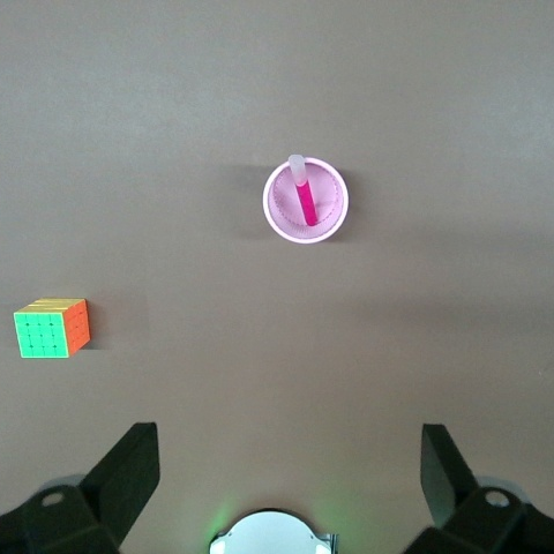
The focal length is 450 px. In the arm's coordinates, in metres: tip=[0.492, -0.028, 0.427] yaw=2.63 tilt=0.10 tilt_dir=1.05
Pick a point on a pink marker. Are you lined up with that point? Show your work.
Pink marker: at (296, 161)
Where the gripper would land: (311, 266)
Offset right in the image: about -0.011 m
Offset up in the image: about 0.127 m
Image right, in the arm's axes = (cos(yaw), sin(yaw)) = (cos(2.63), sin(2.63)) = (-0.872, 0.490)
Image up, in the arm's axes = (-sin(yaw), cos(yaw)) = (-0.490, -0.872)
Move = offset right * image right + offset up * image up = -0.011 * (-0.872, 0.490) + 0.127 * (-0.490, -0.872) = (-0.053, -0.116) m
New position = tip + move = (0.492, -0.028) + (-0.053, -0.116) = (0.439, -0.144) m
Length of the move = sqrt((-0.053)^2 + (-0.116)^2) = 0.128 m
Lined up (within 0.02 m)? 0.128 >= 0.02, so no
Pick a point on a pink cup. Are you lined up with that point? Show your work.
Pink cup: at (298, 233)
Where the gripper would land: (311, 266)
Offset right in the image: about -0.013 m
Offset up in the image: about 0.049 m
Image right, in the arm's axes = (cos(yaw), sin(yaw)) = (cos(2.63), sin(2.63)) = (-0.872, 0.490)
Image up, in the arm's axes = (-sin(yaw), cos(yaw)) = (-0.490, -0.872)
Move = offset right * image right + offset up * image up = -0.013 * (-0.872, 0.490) + 0.049 * (-0.490, -0.872) = (-0.013, -0.049) m
New position = tip + move = (0.492, -0.028) + (-0.013, -0.049) = (0.479, -0.077) m
Length of the move = sqrt((-0.013)^2 + (-0.049)^2) = 0.051 m
Lined up (within 0.02 m)? 0.051 >= 0.02, so no
